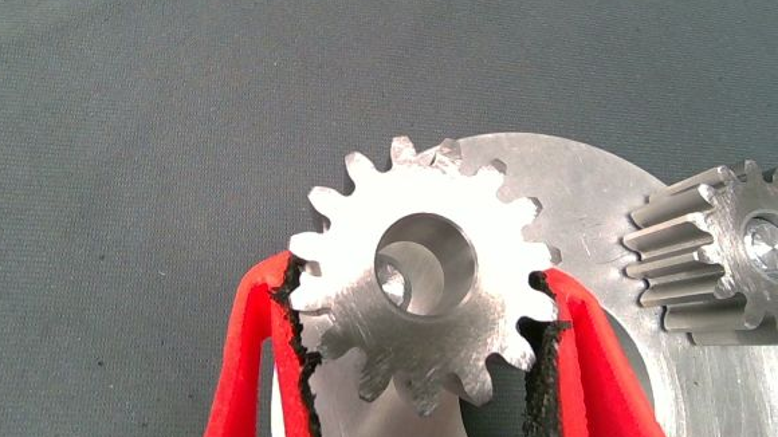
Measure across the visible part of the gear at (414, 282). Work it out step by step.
Real span ≈ 3.6 cm
Edge pixels: (334, 358), (502, 202)
Apparent span = sqrt((502 - 334)^2 + (358 - 202)^2) = 229 px
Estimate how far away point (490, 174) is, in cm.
8.9
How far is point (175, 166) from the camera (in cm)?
13.4
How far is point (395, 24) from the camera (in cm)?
15.9
